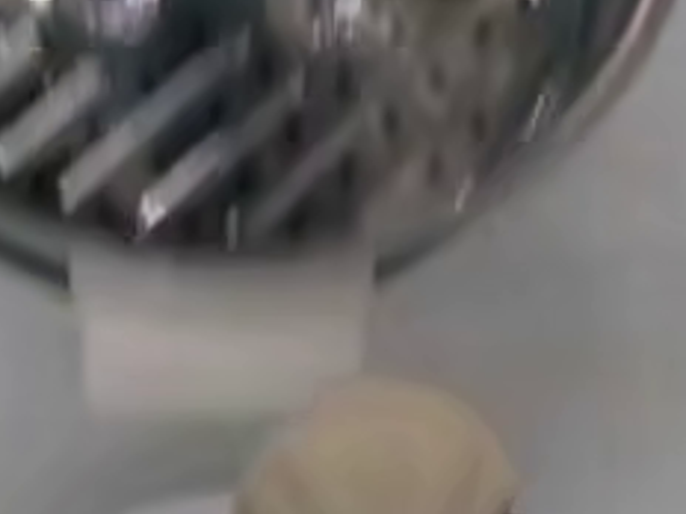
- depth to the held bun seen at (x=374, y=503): 21.8 cm.
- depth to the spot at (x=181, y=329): 27.9 cm.
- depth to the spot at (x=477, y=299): 50.7 cm.
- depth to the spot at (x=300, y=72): 34.8 cm.
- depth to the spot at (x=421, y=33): 35.7 cm.
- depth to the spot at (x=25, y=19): 33.3 cm.
